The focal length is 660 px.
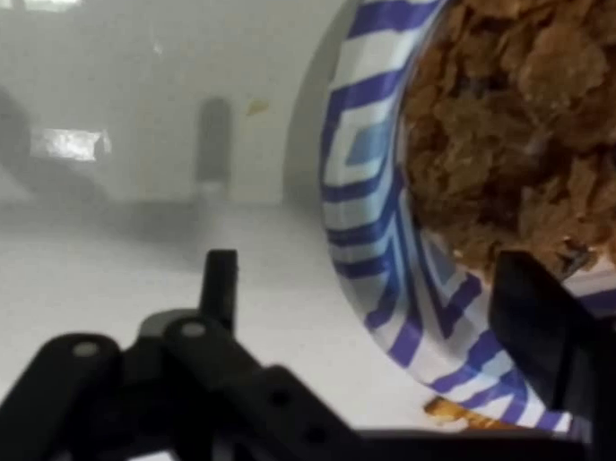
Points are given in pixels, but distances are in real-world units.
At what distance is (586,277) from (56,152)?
0.493 feet

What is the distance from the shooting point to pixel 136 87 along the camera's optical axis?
0.157 meters

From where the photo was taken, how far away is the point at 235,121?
0.164 metres

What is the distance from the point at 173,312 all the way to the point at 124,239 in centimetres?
2.4

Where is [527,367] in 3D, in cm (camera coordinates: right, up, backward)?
(4.9, -3.1, -15.3)

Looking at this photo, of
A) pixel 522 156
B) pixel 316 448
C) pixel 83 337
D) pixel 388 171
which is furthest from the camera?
pixel 522 156

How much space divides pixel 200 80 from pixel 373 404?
113 mm

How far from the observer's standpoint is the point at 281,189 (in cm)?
17.4

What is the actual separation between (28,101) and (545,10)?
0.397ft

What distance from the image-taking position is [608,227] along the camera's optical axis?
0.187 meters

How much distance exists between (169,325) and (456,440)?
54 millimetres

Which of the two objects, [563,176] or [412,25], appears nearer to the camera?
[412,25]

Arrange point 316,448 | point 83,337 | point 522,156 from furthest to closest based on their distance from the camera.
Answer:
point 522,156
point 83,337
point 316,448

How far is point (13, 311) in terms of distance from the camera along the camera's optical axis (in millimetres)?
175

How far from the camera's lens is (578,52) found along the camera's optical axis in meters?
0.156

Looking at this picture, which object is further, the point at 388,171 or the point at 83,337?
the point at 388,171

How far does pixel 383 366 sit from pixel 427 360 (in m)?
0.044

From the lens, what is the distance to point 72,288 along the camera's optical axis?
175mm

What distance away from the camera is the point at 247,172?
0.558ft

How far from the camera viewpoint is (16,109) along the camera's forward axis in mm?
154

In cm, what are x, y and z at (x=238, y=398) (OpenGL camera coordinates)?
(-1.0, -2.4, -9.4)

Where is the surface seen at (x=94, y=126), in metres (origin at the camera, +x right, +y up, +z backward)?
(-0.053, 0.026, -0.158)
